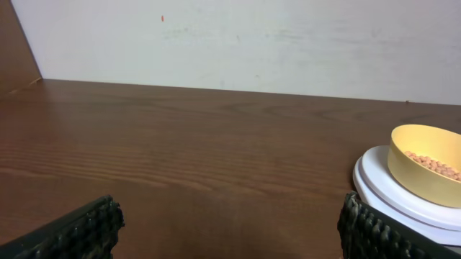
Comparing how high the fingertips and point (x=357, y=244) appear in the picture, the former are higher.
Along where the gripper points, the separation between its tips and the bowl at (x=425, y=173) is 13 centimetres.
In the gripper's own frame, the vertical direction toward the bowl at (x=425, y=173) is down.
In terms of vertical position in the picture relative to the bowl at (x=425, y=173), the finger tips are further down.
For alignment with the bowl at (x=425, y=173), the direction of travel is right.
